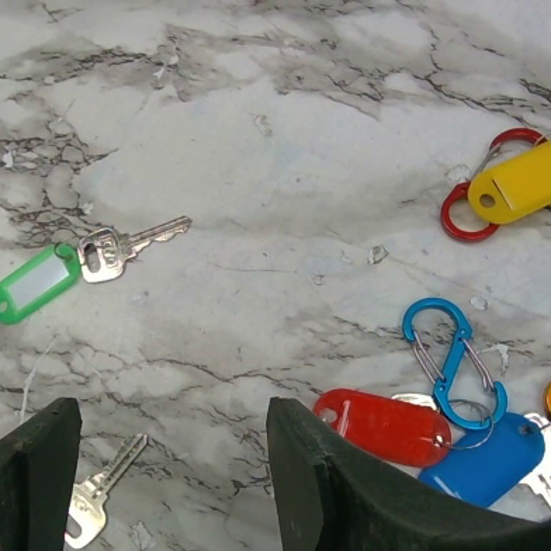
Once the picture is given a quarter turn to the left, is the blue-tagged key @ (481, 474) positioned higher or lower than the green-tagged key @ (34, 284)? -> Higher.
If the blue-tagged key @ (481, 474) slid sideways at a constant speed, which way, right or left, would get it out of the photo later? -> Left.
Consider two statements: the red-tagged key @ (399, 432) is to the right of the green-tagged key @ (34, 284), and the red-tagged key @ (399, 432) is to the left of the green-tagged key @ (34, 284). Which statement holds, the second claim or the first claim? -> The first claim.
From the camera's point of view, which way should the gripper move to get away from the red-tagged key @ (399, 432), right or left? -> Left.
